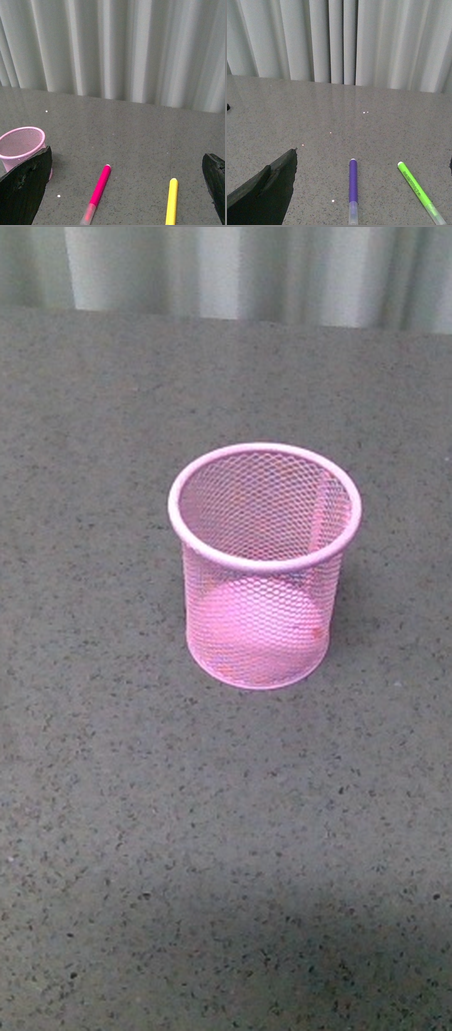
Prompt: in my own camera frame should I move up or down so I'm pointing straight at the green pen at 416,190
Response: To aim directly at the green pen at 416,190, the end effector must shift, in its own camera frame, down.

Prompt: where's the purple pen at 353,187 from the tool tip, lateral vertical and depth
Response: The TCP reaches the purple pen at 353,187 after a tool-frame translation of 1.1 cm to the left, 20.8 cm down and 14.7 cm forward.

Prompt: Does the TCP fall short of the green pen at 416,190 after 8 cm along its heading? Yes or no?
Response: Yes

